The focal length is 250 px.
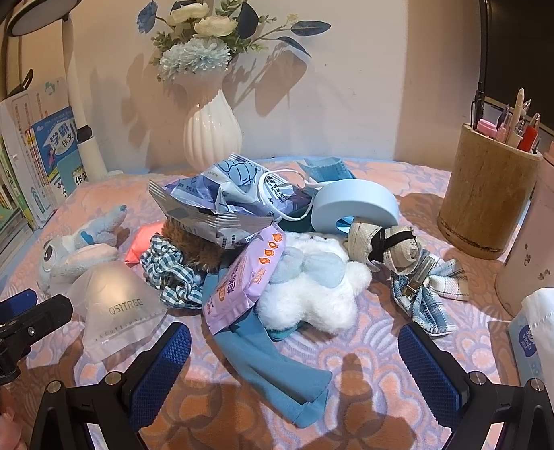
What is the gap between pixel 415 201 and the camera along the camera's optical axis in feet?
0.891

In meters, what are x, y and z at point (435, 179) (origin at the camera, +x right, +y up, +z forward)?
(0.237, 0.075, 0.317)

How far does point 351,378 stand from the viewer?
4.74 inches

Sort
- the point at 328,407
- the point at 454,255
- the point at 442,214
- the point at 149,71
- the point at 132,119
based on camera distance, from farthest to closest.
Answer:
the point at 132,119
the point at 149,71
the point at 442,214
the point at 454,255
the point at 328,407

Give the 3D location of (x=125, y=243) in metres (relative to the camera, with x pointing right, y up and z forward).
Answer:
(-0.175, -0.017, 0.248)

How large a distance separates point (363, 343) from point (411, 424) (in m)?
0.064

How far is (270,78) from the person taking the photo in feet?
1.195

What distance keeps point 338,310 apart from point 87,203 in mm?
425

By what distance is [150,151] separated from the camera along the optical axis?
1.511 ft

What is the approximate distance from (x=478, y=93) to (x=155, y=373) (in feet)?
1.006

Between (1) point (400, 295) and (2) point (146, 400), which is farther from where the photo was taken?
(1) point (400, 295)

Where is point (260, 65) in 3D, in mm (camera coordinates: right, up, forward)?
(-30, 266, 352)

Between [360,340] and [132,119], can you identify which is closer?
[360,340]

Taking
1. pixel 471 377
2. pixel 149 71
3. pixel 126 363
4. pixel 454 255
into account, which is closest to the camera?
pixel 471 377

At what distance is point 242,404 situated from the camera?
11.3 centimetres

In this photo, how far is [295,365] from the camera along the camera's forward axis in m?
0.104

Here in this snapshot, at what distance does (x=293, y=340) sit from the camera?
0.482ft

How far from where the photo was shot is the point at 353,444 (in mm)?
87

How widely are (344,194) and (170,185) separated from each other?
0.371 feet

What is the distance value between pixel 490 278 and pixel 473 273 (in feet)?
0.070

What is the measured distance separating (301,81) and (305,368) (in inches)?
15.83

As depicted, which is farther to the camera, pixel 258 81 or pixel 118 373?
pixel 258 81

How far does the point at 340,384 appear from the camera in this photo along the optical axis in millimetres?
119
